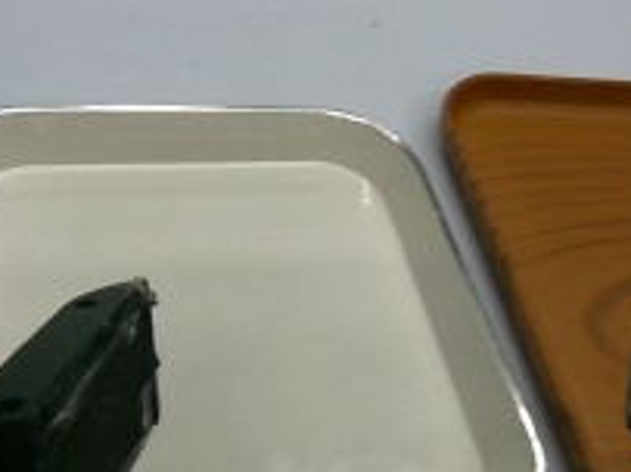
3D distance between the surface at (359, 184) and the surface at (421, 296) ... 5 cm
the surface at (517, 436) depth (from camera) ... 17 cm
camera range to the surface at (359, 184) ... 24 cm
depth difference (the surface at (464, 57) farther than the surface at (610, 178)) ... 4 cm
